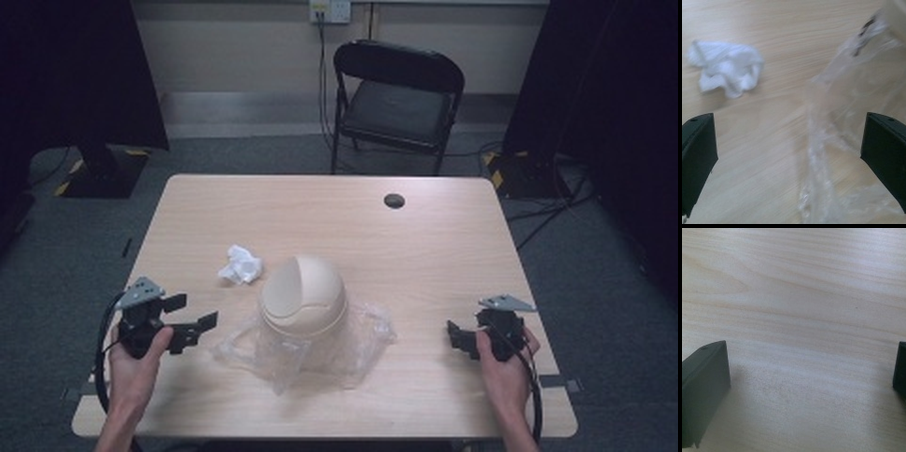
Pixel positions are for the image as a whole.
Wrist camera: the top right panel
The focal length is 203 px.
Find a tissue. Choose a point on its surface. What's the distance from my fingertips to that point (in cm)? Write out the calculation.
Where the fingertips would meet: at (787, 125), depth: about 11.4 cm
Tissue: at (727, 68), depth: about 22.1 cm
Ahead = object depth - fingertip depth = 22.1 - 11.4 = 10.7 cm
Right of the fingertips: about -5.6 cm
Down from the fingertips: about -5.5 cm
Straight-line distance = sqrt(ahead^2 + right^2 + down^2) = sqrt(10.7^2 + (-5.6)^2 + (-5.5)^2) = 13.3 cm
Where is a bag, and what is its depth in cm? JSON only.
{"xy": [846, 126], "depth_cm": 21.6}
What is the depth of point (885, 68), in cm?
15.7
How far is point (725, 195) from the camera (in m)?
0.166
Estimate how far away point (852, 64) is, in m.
0.182
